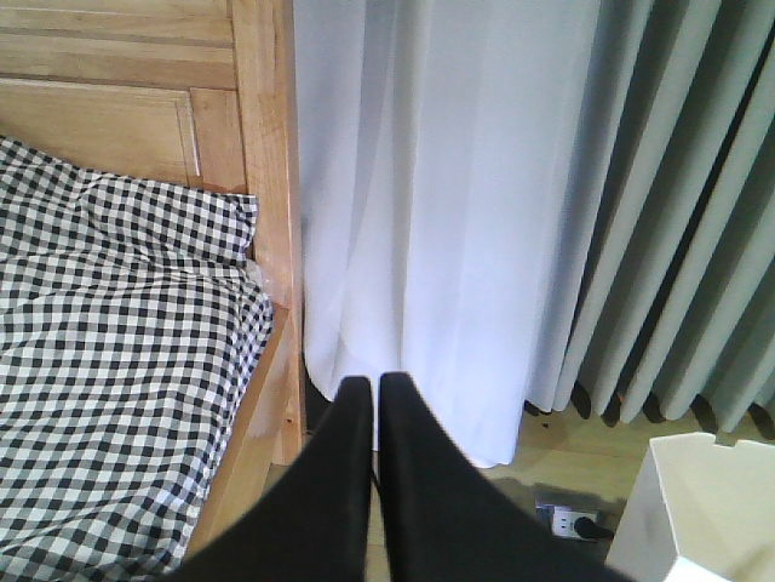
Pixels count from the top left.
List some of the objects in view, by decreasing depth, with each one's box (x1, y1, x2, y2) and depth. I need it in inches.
white curtain: [294, 0, 721, 466], 35.7 in
wooden bed frame: [0, 0, 305, 555], 31.1 in
black white checkered bedding: [0, 138, 271, 581], 27.4 in

